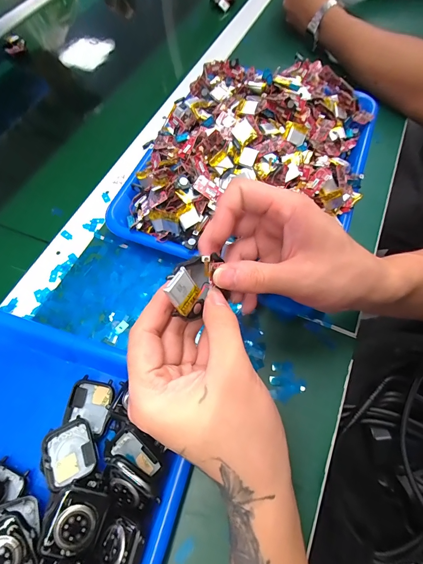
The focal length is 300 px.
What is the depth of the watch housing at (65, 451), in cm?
23.5
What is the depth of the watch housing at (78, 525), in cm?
20.5
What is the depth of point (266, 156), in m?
0.310
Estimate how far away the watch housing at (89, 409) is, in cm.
25.7
